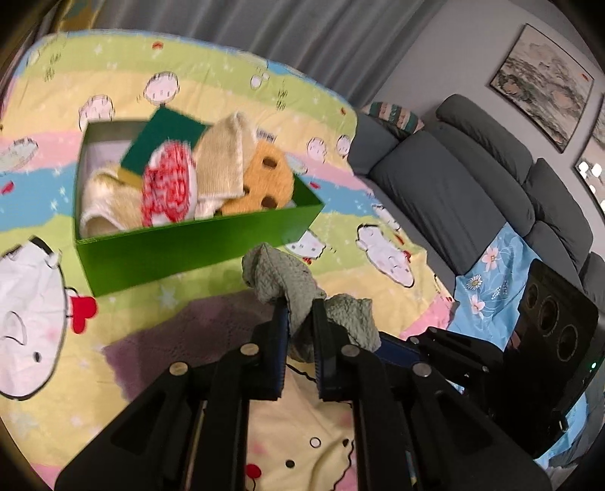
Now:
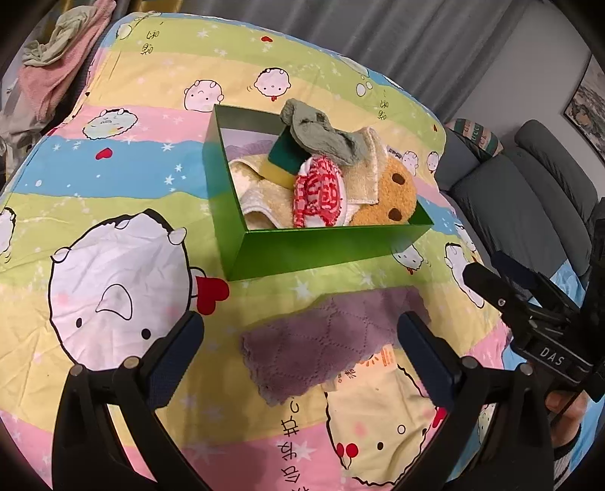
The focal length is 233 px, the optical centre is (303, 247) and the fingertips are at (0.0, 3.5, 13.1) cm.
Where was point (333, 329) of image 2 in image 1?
[188, 339]
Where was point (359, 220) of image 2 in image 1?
[225, 214]
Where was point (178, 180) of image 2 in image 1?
[61, 203]
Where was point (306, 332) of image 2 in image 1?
[162, 343]
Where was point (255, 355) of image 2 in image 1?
[119, 372]
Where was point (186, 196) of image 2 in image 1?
[65, 218]
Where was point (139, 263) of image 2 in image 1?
[26, 289]
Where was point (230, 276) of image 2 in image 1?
[94, 292]
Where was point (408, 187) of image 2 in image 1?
[281, 170]
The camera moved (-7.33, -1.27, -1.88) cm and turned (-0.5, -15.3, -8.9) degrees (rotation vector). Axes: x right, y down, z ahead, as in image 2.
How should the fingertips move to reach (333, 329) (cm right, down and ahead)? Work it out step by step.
In image 1: (188, 339)
Lens distortion: too large to triangulate
Depth by eye ~ 17.6 cm
Right of the camera ~ 2.4 cm
Down from the camera ~ 6.6 cm
From the fingertips = (right, down, depth) - fingertips = (2.4, 6.6, 17.6) - (0.0, 3.5, 13.1) = (2.4, 3.1, 4.5) cm
Would the fingertips close on that exact spot? no
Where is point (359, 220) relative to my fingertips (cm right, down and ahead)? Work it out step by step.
In image 1: (225, 214)
Lens distortion: small
With the camera's turn undone = (225, 214) rotated by (0.5, 15.3, 8.9) degrees = (295, 207)
Parallax in x = 295 - 359 = -64 px
Pixels from centre = 295 - 303 = -8 px
Depth = (focal length * move right - pixels from centre * move ahead) / parallax = (233 * (-7.33) - (-8) * (-1.88)) / (-64) = (-1707.89 - 15.04) / (-64) = -1722.93 / (-64) = 26.9 cm
Right of the camera ~ 6.6 cm
Down from the camera ~ -3.2 cm
From the fingertips = (right, down, depth) - fingertips = (6.6, -3.2, 26.9) - (0.0, 3.5, 13.1) = (6.6, -6.7, 13.8) cm
Would the fingertips close on that exact spot? no
